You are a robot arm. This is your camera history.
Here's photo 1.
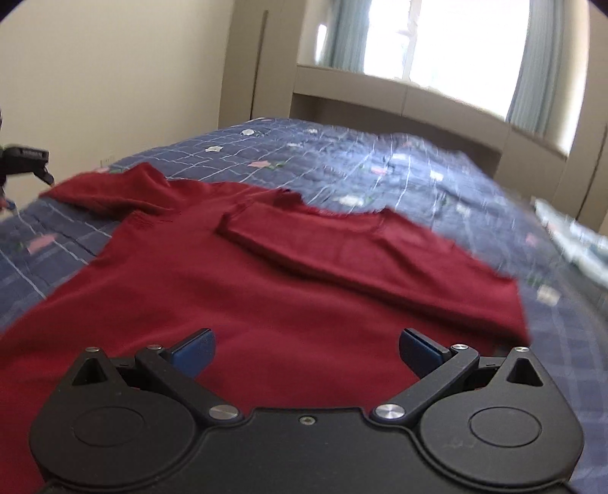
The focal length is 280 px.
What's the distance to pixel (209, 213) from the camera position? 35.3 cm
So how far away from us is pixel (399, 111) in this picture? 147.2 cm
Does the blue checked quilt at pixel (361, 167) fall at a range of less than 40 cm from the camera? no
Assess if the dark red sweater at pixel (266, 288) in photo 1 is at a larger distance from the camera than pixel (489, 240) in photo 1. no
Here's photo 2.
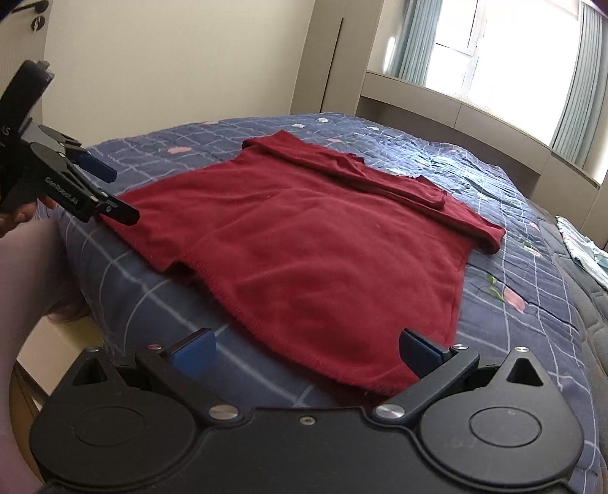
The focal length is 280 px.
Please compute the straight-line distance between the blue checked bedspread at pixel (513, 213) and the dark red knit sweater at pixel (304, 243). 67.9 cm
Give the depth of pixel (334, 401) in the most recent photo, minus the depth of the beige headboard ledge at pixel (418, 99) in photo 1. -123.9 cm
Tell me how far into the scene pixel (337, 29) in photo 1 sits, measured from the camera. 160.7 cm
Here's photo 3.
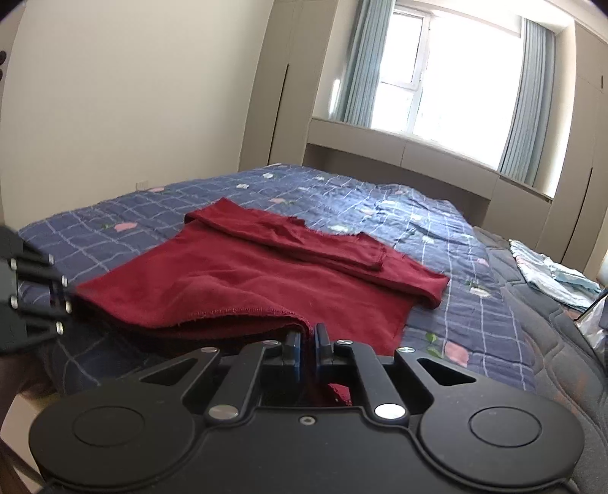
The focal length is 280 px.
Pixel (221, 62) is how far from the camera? 152.1 cm
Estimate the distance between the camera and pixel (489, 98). 179.9 cm
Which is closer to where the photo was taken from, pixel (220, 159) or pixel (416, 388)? pixel (416, 388)
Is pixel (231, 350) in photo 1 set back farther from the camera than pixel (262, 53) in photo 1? no
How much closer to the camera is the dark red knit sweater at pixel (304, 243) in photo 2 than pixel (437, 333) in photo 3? 10.1 cm
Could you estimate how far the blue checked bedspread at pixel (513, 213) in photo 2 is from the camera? 62.2 cm
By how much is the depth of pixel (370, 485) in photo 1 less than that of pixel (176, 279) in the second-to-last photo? 16.9 cm
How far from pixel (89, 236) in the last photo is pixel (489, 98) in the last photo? 277.8 cm
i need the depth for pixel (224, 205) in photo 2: 32.8 cm
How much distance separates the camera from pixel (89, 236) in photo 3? 40.4 cm
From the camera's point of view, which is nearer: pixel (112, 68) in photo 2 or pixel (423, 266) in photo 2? pixel (423, 266) in photo 2
